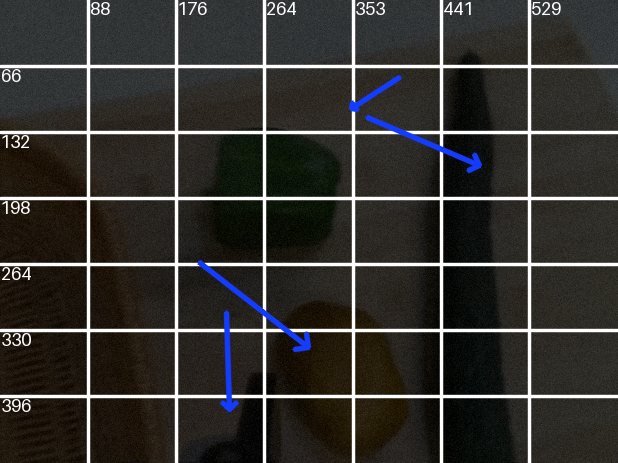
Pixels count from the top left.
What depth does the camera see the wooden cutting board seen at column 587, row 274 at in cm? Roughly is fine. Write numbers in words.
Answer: fifty-one centimetres
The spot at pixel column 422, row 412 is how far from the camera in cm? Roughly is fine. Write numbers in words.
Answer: forty-six centimetres
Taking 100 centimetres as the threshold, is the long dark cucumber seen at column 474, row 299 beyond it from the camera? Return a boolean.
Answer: false
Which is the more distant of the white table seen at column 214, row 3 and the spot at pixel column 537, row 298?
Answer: the white table seen at column 214, row 3
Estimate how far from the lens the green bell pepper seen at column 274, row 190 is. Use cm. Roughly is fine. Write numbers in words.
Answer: forty-six centimetres
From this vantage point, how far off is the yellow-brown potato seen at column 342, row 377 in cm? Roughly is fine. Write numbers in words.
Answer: forty-two centimetres
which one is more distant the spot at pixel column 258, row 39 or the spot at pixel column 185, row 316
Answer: the spot at pixel column 258, row 39
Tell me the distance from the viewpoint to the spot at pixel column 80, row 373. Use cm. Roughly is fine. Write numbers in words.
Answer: forty-six centimetres
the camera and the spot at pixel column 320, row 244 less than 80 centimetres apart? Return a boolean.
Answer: true
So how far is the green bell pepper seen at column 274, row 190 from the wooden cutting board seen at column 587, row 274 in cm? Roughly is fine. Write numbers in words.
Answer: twenty-one centimetres
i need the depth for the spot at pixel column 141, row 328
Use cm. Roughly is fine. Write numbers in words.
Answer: forty-one centimetres
